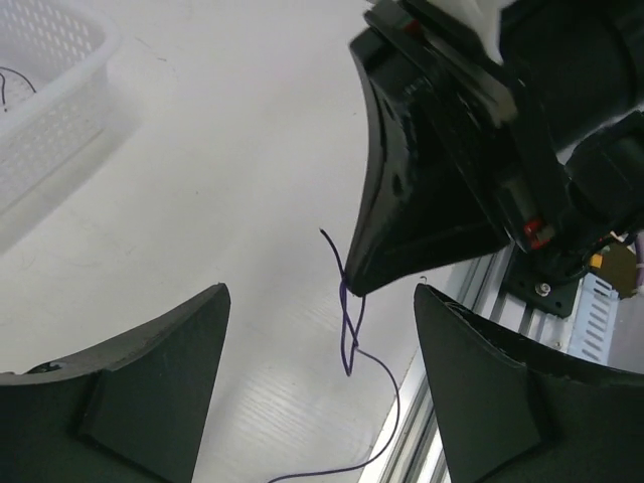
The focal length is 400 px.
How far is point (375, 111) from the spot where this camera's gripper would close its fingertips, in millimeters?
73

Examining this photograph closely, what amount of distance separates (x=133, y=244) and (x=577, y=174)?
401 millimetres

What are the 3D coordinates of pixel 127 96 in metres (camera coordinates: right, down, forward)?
(-0.219, -0.168, 0.434)

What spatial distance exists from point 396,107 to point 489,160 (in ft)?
0.13

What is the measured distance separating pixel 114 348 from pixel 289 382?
0.25 metres

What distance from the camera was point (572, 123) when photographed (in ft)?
0.41

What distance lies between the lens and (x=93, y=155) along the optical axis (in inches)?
15.44

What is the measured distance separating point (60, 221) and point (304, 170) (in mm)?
236

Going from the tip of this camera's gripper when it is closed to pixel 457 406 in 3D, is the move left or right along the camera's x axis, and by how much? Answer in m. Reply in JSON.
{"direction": "right", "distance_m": 0.037}

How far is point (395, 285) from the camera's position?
0.38 metres

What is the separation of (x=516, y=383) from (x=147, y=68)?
51.4 cm

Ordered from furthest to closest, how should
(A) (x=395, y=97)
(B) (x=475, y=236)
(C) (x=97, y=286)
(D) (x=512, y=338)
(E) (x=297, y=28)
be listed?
(E) (x=297, y=28) → (C) (x=97, y=286) → (B) (x=475, y=236) → (A) (x=395, y=97) → (D) (x=512, y=338)

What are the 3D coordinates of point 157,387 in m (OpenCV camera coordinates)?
(-0.038, 0.032, 0.088)

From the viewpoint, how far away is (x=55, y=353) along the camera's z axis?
305mm

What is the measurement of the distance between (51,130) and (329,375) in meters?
0.31

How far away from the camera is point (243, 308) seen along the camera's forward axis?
0.34 m

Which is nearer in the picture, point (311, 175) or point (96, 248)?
point (96, 248)

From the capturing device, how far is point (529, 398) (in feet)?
0.22

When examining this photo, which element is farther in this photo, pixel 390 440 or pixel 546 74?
pixel 390 440

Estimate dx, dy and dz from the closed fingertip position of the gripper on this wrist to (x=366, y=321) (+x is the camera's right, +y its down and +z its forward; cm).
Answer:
(4.0, 4.9, 20.8)

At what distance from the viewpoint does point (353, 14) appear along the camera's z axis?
1.862 feet

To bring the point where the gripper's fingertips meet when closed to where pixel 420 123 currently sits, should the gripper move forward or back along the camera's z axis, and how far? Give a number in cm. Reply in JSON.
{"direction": "back", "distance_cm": 2.6}

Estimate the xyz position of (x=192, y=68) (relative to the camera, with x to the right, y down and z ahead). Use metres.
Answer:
(-0.158, -0.214, 0.469)

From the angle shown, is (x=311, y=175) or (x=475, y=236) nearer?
(x=475, y=236)

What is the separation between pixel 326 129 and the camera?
456 millimetres

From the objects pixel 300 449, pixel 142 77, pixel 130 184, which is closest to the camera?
pixel 300 449

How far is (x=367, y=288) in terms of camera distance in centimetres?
20.2
